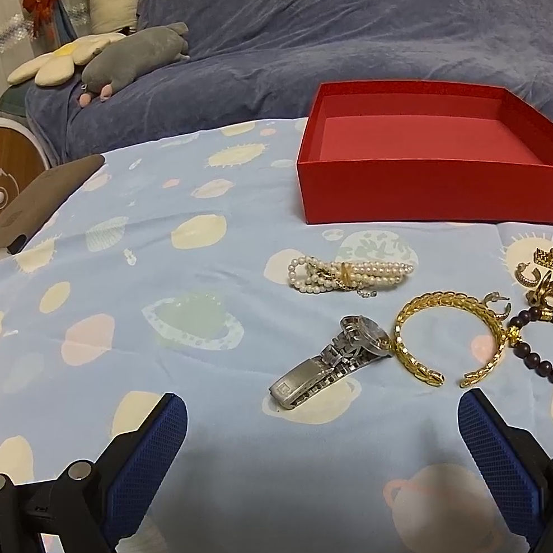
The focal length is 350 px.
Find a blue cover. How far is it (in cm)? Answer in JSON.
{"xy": [378, 37], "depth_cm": 84.8}
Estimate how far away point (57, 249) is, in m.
0.260
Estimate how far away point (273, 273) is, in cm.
21.1
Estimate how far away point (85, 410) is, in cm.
15.2
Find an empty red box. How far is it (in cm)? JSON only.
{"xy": [445, 193], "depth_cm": 21.6}
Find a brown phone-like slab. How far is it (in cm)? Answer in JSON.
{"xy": [36, 207], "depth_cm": 31.1}
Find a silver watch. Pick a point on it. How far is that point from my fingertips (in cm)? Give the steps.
Where the fingertips would meet: at (324, 391), depth ≈ 13.1 cm
Silver watch: at (328, 361), depth ≈ 16.3 cm
Forward = object depth - fingertip depth = 16.3 - 13.1 = 3.2 cm
Right of the fingertips ≈ 0.2 cm
Down from the fingertips ≈ -0.6 cm
Straight-line distance = √(forward² + right² + down²) = √(3.2² + 0.2² + (-0.6)²) = 3.3 cm
